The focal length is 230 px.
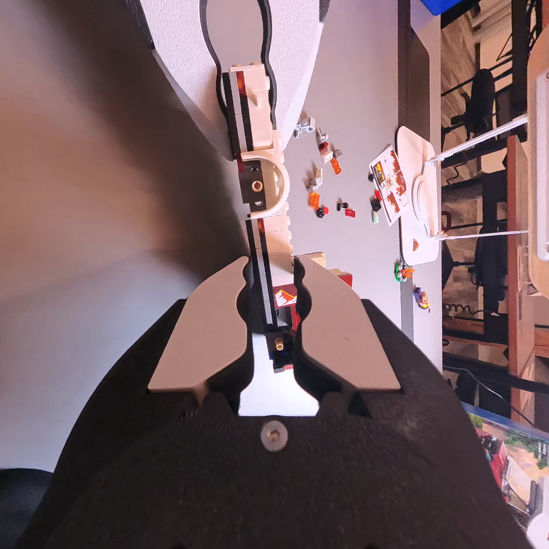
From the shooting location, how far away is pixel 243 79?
10.4 cm

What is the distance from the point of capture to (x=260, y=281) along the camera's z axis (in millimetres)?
134

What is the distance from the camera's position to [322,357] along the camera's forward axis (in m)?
0.07

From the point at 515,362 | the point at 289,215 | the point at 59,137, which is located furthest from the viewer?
the point at 515,362

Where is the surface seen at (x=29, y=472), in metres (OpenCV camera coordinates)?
(-0.123, 0.099, 0.115)

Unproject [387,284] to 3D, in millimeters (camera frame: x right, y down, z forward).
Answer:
(172, 15, 349)

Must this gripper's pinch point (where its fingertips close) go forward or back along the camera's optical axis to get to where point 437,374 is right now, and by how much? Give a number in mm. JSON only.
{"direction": "back", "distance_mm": 78}

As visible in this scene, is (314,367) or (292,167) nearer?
(314,367)

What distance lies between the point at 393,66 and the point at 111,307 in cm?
49.9

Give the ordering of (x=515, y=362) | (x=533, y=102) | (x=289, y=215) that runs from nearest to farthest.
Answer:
(x=289, y=215), (x=533, y=102), (x=515, y=362)

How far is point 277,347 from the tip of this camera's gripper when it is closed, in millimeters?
56

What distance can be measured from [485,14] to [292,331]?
225.89 inches

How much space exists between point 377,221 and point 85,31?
12.63 inches

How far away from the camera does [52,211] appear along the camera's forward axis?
123mm

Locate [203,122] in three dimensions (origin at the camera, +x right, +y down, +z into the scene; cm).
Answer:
(-3.7, -7.8, 11.9)

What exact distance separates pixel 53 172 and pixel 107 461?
14.6 centimetres

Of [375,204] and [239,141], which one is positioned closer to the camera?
[239,141]

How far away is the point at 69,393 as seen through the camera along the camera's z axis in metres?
0.13

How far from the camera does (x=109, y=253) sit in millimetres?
139

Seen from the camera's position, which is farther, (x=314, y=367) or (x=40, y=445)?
(x=40, y=445)

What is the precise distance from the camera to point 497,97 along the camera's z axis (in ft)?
6.24

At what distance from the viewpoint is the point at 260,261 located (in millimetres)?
130

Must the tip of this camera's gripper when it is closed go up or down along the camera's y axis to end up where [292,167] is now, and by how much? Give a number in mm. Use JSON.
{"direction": "up", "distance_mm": 98}

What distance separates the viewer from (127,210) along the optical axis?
144 millimetres

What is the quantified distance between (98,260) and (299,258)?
11.7 cm

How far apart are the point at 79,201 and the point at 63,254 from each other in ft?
0.10

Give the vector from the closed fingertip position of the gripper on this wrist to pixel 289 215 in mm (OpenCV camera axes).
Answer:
(15, -50, 83)
